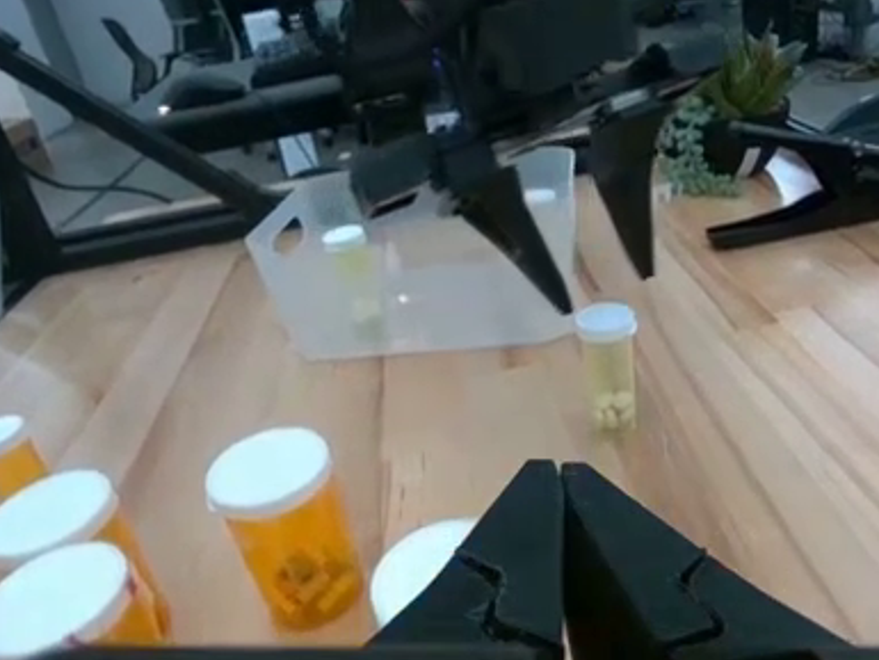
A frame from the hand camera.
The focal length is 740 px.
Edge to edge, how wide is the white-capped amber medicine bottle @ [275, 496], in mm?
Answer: 40
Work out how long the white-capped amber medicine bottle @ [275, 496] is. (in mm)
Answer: 77
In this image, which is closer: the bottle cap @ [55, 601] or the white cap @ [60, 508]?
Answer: bottle cap
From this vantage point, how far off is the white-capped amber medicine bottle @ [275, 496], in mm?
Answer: 252
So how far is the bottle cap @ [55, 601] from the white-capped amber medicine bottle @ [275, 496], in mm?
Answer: 71
